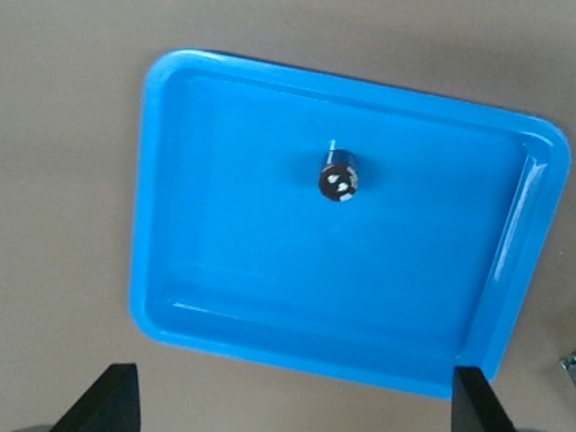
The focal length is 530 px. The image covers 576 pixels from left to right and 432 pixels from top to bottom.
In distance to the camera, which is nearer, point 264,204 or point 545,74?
point 545,74

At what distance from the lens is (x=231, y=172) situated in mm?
458

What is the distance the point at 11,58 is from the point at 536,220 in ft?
1.469

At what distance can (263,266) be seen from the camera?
487 millimetres

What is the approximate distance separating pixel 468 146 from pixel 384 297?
156mm

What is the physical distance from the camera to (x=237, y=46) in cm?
42.1

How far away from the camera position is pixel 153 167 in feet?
1.428

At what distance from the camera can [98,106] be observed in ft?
1.485

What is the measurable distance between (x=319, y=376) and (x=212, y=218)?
18.9 cm

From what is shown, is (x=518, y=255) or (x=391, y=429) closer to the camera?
(x=518, y=255)

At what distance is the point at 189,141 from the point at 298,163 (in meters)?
0.094

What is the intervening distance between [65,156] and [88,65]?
3.27 inches

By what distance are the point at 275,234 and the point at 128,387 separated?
0.329 metres

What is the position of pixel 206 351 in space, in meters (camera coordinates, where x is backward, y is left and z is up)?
(-0.496, 0.073, -0.123)

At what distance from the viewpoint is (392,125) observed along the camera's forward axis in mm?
427

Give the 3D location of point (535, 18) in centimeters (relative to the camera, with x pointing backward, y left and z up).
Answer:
(-38.6, -18.8, 15.0)

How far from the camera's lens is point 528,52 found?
395mm

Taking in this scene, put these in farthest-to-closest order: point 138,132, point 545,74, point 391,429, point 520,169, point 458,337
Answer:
point 391,429 → point 458,337 → point 138,132 → point 520,169 → point 545,74

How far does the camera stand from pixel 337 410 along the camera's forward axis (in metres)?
0.538

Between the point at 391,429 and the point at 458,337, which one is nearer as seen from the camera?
the point at 458,337

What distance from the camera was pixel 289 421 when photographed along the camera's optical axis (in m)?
0.550

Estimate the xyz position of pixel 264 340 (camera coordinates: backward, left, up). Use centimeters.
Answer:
(-49.6, 2.1, -11.4)

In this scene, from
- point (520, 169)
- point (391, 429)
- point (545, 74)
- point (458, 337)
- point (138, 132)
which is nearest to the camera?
point (545, 74)
